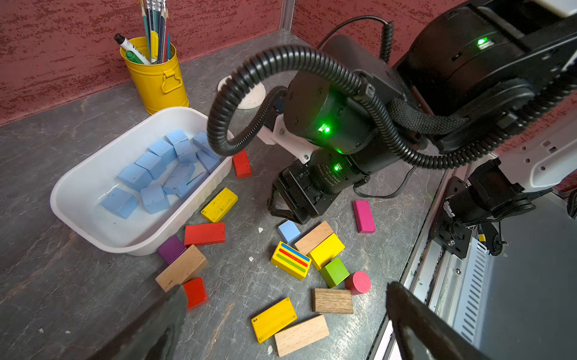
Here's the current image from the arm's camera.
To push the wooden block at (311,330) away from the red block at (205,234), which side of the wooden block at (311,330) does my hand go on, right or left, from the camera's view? left
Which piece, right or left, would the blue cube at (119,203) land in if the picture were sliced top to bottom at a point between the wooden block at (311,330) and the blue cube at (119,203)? left
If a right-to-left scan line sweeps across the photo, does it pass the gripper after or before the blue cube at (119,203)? before
